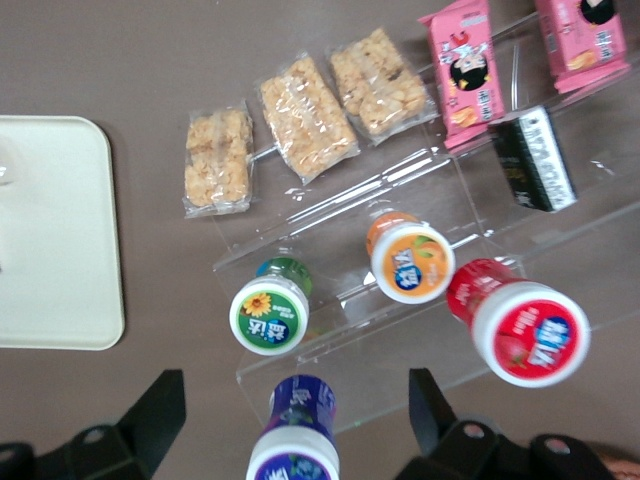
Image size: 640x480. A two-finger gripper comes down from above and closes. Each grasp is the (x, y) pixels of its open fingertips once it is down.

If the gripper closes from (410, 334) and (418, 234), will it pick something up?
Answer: No

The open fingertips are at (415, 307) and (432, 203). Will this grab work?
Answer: Yes

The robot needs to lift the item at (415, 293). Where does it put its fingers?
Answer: [[364, 285], [446, 223]]

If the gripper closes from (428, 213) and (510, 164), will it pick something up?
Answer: No

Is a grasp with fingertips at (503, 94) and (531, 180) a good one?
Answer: No

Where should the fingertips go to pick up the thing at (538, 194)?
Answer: [[520, 102], [535, 217]]

